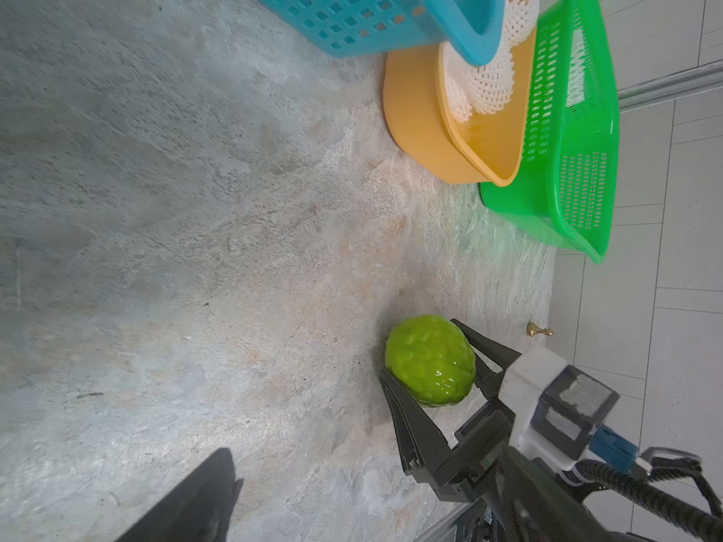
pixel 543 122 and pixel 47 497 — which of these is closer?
pixel 47 497

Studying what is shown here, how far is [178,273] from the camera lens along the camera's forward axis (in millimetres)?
159

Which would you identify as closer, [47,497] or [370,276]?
[47,497]

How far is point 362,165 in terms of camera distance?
245 mm

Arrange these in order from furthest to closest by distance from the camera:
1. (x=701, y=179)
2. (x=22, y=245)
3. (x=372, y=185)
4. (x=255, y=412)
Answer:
(x=701, y=179)
(x=372, y=185)
(x=255, y=412)
(x=22, y=245)

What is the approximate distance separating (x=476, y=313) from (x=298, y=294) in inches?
10.85

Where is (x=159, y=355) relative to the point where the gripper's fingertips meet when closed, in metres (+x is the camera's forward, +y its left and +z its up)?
(0.061, 0.104, 0.014)

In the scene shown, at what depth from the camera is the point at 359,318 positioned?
0.25 meters

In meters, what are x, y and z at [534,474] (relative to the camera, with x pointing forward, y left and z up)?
(0.075, -0.045, -0.049)

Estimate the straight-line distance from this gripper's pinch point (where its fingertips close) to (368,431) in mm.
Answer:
188

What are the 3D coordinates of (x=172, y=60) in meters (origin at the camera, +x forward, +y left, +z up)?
(0.155, 0.092, 0.096)

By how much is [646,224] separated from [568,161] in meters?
0.21

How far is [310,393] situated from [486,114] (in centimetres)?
31.0

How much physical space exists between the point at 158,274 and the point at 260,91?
114 mm

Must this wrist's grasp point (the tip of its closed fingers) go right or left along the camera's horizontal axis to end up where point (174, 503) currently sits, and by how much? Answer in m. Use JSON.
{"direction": "left", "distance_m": 0.045}

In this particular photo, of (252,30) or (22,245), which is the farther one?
(252,30)

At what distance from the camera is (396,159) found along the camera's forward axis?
27.3cm

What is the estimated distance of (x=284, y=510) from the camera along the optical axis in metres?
0.21

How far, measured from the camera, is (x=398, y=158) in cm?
27.4

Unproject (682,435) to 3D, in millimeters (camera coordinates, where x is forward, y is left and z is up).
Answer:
(517, -580, -277)

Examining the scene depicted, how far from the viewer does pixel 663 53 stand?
1.797 feet

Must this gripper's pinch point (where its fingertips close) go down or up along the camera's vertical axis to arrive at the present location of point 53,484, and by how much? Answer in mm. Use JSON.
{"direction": "down", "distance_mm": 31}

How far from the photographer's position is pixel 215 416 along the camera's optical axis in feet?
0.57

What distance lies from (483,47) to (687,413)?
28.40 inches

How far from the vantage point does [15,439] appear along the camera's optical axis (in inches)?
4.76

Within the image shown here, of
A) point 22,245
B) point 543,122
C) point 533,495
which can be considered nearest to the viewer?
point 533,495
